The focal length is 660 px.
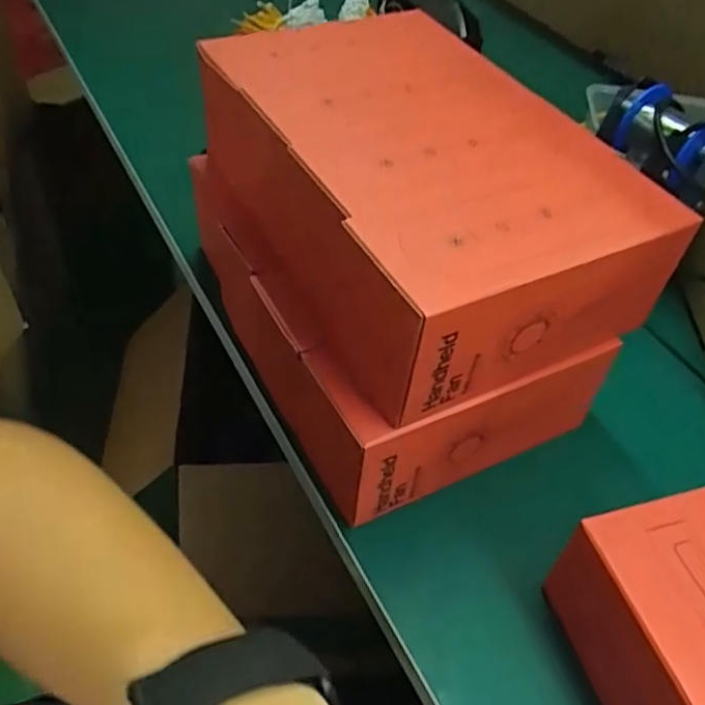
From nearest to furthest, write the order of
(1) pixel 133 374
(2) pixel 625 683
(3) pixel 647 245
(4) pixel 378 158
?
(2) pixel 625 683 < (3) pixel 647 245 < (4) pixel 378 158 < (1) pixel 133 374

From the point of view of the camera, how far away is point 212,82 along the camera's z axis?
0.439 m

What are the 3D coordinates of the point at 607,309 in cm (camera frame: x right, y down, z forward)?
(14.1, -2.4, 36.3)

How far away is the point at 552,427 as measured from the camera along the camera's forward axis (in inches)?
17.29

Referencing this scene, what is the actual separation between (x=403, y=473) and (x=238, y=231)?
0.722 feet

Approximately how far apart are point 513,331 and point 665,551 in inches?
5.09

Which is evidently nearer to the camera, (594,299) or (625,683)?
(625,683)

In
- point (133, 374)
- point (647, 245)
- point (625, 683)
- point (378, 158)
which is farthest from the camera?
point (133, 374)

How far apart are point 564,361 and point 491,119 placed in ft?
0.485

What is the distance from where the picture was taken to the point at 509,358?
13.77 inches

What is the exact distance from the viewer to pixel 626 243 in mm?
331

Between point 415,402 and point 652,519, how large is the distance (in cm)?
13.1

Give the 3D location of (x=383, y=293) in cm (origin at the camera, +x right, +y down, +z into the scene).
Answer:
(1.8, -3.4, 39.1)

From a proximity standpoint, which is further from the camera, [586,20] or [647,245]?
[586,20]

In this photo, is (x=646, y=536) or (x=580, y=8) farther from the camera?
(x=580, y=8)

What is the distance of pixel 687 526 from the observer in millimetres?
323

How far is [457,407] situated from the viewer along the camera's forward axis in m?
0.358

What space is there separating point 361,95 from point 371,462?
22.6 centimetres

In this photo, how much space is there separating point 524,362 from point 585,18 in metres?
0.972

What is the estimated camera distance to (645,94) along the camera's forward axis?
0.526 metres

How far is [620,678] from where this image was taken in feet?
1.011

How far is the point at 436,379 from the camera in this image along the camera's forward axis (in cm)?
32.6

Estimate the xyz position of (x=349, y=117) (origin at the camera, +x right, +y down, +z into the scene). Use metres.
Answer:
(-0.001, -0.142, 0.404)
